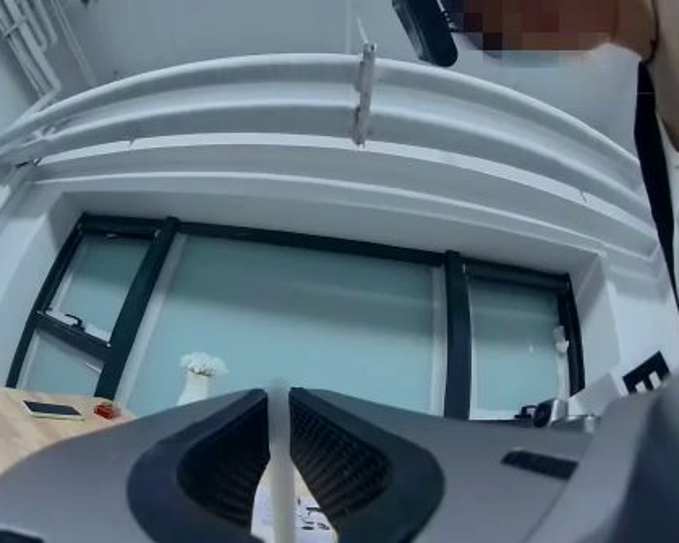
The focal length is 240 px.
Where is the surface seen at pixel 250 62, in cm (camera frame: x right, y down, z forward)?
(-27.8, -77.0, 67.9)

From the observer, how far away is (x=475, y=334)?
1237 mm

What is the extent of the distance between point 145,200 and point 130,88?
2.064 feet

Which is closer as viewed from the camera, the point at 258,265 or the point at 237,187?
the point at 237,187

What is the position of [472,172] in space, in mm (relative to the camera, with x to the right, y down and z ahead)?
(646, -452, 1105)

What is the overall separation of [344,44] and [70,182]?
2225mm

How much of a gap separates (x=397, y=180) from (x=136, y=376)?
1.64m

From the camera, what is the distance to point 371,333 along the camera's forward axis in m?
1.17

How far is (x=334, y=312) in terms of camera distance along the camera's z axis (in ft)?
3.91

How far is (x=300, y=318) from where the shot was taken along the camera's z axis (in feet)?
3.79

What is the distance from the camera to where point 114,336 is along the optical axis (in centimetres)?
87.2

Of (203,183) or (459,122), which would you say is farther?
(203,183)

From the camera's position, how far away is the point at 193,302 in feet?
3.64

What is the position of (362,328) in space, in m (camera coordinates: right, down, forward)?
(0.112, 0.269, 1.177)

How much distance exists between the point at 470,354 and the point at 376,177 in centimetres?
93.3

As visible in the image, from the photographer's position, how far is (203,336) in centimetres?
104.7

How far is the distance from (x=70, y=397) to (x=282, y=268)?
1.08 meters

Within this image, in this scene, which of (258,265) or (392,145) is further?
(258,265)

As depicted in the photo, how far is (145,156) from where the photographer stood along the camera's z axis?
1.01 metres

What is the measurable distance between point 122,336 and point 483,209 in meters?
1.90

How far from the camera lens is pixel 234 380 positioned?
992 millimetres
